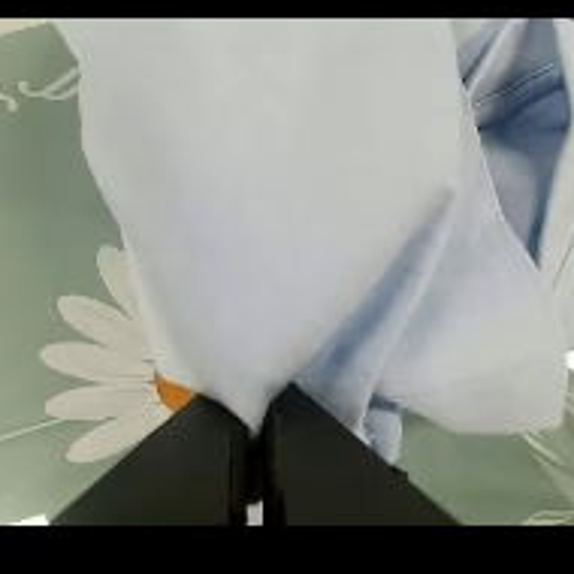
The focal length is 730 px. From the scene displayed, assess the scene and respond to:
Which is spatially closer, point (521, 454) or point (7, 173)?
point (7, 173)

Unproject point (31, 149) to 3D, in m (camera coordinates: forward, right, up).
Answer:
(0.240, -0.086, 0.046)

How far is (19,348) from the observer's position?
0.26 m

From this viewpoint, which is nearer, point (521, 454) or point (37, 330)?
point (37, 330)

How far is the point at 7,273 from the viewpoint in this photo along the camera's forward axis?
0.25m

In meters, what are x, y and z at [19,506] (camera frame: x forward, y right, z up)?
(0.280, -0.104, -0.085)

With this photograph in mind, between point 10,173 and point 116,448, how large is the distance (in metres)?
0.11

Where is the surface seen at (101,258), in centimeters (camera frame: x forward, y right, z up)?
(25.6, -6.6, 1.0)

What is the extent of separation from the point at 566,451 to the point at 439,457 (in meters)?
0.06

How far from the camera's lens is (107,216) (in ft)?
0.82

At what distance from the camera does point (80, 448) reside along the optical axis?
0.28m

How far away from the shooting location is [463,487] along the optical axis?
318 millimetres

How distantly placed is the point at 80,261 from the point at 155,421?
7.0 cm

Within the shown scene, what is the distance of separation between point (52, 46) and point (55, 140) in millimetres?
30

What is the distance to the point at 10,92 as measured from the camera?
23.4 cm

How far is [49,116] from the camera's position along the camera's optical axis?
0.782 ft

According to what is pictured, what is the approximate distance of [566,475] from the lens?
32.7 cm

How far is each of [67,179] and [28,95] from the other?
0.03 meters

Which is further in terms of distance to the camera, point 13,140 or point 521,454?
point 521,454

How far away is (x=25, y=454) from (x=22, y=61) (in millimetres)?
144

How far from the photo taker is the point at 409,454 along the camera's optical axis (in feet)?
1.01
